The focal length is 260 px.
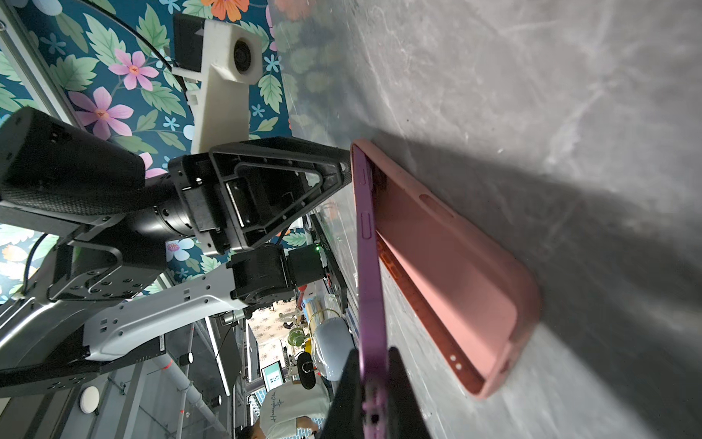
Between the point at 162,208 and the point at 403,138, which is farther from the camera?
the point at 162,208

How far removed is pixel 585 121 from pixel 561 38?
1.9 cm

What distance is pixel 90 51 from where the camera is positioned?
1.652 ft

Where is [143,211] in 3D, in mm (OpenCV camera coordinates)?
(-162, -7, 216)

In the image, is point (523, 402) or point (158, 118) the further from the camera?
point (158, 118)

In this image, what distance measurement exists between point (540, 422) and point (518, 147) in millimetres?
97

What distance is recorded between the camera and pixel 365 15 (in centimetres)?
14.4

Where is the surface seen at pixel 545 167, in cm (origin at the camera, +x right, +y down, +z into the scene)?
(5.4, -1.4, 6.7)

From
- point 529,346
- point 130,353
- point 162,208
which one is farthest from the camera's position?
point 130,353

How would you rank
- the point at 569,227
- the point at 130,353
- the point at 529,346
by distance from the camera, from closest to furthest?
1. the point at 569,227
2. the point at 529,346
3. the point at 130,353

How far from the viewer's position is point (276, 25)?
1.449 feet

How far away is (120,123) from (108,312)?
400 millimetres

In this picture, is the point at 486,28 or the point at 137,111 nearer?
the point at 486,28

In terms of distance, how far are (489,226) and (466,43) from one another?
0.060 m

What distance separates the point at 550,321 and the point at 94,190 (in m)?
0.262

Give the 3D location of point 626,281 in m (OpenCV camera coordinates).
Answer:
(0.065, 0.014, 0.055)

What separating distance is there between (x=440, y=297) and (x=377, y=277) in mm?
43

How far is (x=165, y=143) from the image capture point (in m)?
0.616

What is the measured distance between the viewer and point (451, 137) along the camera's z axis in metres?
0.100

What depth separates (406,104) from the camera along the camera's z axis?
0.125 meters

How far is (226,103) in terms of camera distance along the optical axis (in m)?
0.189

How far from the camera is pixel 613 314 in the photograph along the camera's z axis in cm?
6.0

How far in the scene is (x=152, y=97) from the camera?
1.854 feet
